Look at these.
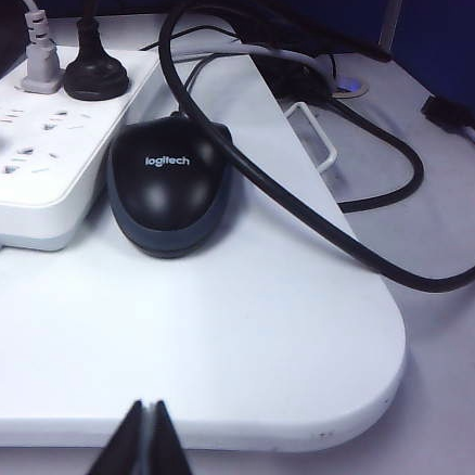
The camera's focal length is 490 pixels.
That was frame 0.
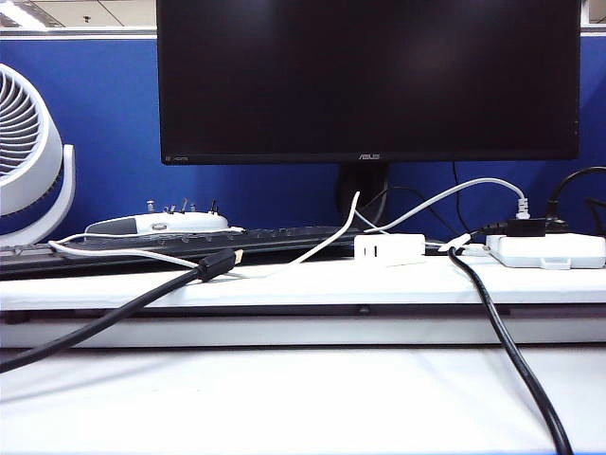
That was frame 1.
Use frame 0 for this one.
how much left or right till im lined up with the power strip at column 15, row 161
Left 7.9 cm
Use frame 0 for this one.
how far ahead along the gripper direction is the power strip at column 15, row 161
14.9 cm
